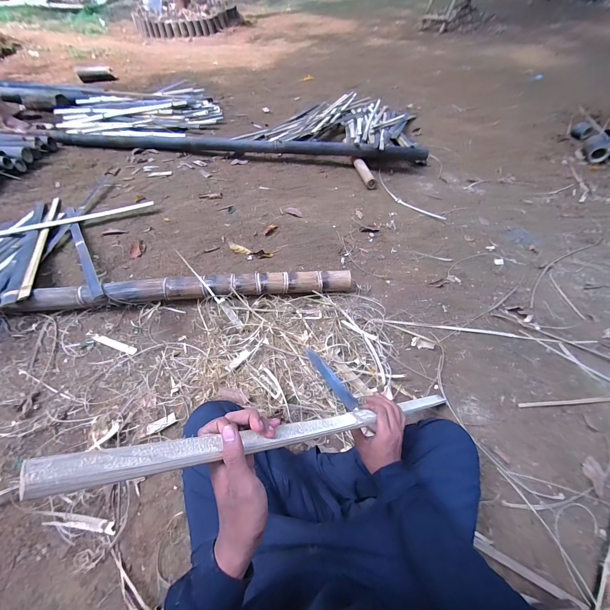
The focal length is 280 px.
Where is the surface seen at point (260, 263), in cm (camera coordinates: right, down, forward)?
(-18.5, -17.3, 115.8)

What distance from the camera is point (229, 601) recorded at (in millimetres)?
265

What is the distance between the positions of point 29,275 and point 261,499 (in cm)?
126.9

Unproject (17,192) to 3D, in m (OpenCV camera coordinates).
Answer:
(-1.640, -0.642, 1.573)

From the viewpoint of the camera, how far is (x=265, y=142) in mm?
1774

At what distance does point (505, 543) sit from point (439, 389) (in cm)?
36.2

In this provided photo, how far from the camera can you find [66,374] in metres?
0.88

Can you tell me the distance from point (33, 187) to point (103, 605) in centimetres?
204.8

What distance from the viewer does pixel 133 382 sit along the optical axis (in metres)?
0.85

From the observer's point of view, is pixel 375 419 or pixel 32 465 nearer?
pixel 32 465

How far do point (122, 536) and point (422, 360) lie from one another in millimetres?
926

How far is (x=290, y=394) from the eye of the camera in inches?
32.44

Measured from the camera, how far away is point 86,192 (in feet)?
5.11

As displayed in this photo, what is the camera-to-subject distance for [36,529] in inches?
25.18

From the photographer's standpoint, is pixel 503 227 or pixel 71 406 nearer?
pixel 71 406

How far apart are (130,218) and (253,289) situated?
2.920 ft

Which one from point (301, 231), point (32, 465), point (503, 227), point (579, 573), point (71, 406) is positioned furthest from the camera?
point (503, 227)

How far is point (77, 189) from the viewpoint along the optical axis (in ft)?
5.24

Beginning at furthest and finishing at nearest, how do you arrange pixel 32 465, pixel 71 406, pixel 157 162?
pixel 157 162
pixel 71 406
pixel 32 465

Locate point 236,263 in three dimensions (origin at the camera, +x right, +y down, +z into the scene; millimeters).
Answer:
(-286, -176, 1156)

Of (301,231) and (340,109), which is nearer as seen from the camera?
(301,231)

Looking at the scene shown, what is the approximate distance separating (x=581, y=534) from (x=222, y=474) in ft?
2.95

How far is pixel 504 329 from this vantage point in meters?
1.00
